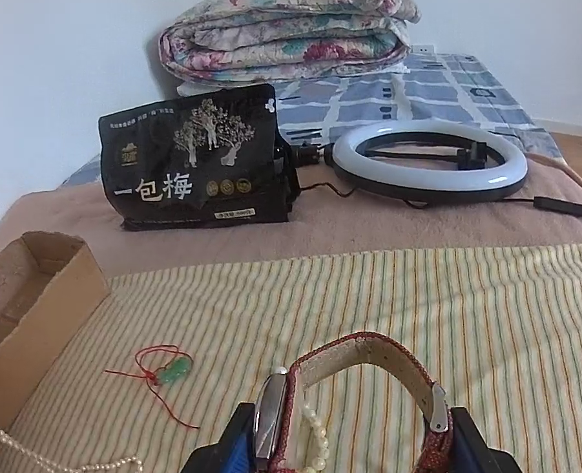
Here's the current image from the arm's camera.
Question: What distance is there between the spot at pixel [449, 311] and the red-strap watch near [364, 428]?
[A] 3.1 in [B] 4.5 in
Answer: B

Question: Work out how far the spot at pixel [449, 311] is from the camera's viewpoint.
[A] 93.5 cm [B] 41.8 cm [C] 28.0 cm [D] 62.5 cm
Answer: C

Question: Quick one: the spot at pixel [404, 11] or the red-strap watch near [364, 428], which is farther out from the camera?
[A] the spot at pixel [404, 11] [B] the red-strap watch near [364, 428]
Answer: A

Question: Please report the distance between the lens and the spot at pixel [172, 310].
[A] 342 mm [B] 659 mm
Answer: A

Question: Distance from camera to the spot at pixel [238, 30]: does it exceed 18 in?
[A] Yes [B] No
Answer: A

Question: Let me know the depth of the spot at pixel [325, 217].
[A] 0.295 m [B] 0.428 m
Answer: B

